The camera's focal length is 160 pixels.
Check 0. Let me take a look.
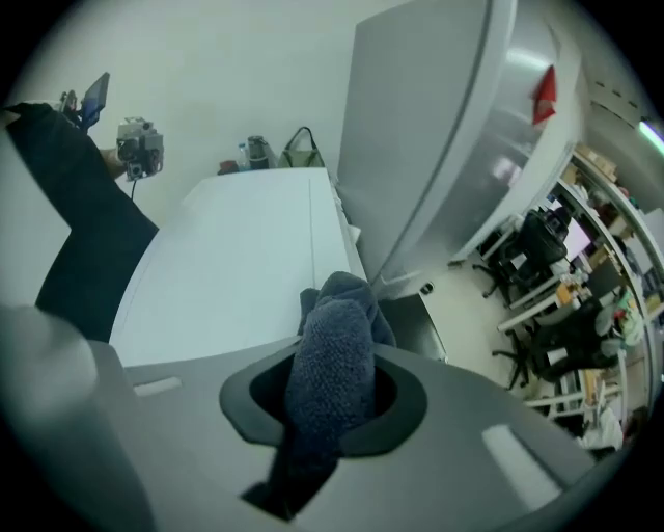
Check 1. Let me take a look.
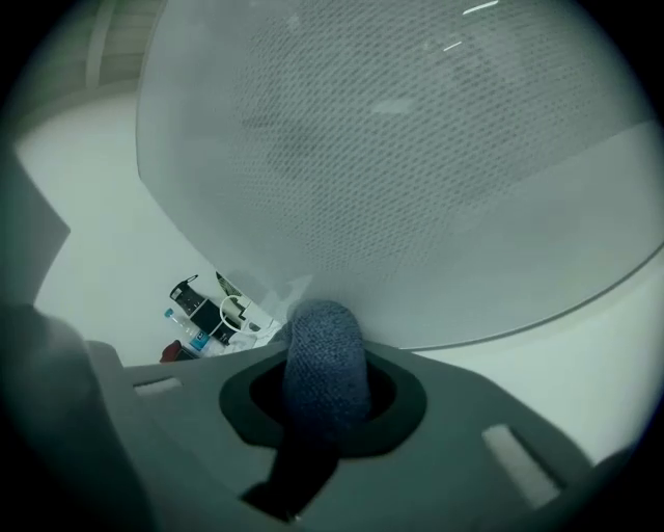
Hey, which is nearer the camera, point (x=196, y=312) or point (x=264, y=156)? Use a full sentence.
Between point (x=196, y=312) and point (x=264, y=156), the one closer to the camera is point (x=264, y=156).

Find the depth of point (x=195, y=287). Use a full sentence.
From where the picture was taken, point (x=195, y=287) is about 18.4in away.

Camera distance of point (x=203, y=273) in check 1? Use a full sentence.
Point (x=203, y=273) in check 1 lies at roughly 19.8in from the camera.

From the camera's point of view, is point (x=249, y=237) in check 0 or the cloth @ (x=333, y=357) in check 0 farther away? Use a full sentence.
Of the pair the cloth @ (x=333, y=357) in check 0 and point (x=249, y=237) in check 0, the one farther out is point (x=249, y=237) in check 0.

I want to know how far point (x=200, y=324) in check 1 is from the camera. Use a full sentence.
The z-distance from the camera to point (x=200, y=324) in check 1 is 15.4in.

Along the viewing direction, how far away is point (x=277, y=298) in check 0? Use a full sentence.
The camera depth at point (x=277, y=298) in check 0 is 5.3in.

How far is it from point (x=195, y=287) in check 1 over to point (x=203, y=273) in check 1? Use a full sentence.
Measured point to point, point (x=195, y=287) in check 1 and point (x=203, y=273) in check 1 are 2.4in apart.

